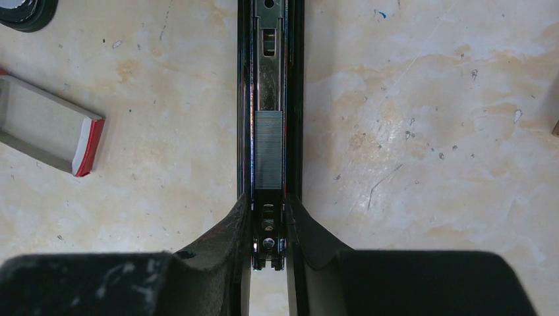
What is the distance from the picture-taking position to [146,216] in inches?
7.05

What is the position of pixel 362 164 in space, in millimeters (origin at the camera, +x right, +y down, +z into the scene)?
(45, 3, 154)

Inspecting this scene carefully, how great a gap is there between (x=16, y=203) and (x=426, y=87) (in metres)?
0.264

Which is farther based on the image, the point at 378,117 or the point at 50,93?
the point at 50,93

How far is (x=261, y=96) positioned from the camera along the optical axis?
0.122 metres

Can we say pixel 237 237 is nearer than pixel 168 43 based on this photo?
Yes

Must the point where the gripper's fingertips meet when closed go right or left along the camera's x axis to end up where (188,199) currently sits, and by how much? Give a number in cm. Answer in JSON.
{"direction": "left", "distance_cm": 5.1}

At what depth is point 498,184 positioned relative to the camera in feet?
0.485

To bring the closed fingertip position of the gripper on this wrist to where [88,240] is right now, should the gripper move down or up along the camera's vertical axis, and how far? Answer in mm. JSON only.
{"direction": "down", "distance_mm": 34}

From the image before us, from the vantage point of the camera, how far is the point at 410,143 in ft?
0.489

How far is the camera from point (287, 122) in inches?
5.11

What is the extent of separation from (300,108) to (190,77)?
0.066 meters

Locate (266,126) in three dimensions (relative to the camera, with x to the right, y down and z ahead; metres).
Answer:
(-0.006, -0.015, 0.125)

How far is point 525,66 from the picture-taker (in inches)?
5.29

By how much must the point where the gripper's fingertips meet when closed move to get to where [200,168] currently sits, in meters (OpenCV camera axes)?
(-0.043, -0.016, 0.018)

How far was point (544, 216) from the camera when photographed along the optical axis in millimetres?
148

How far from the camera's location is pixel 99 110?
167 mm

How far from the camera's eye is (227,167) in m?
0.165

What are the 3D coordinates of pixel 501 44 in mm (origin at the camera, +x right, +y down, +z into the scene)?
(105, -55, 134)

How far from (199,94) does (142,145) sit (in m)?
0.048

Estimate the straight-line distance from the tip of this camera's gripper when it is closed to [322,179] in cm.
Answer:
3.1

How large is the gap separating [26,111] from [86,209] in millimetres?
69

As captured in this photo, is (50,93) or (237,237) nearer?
(237,237)

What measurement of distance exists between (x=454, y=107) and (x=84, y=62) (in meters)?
0.203

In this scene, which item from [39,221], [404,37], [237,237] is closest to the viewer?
[237,237]

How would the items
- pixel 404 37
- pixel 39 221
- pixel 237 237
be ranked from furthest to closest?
1. pixel 39 221
2. pixel 404 37
3. pixel 237 237
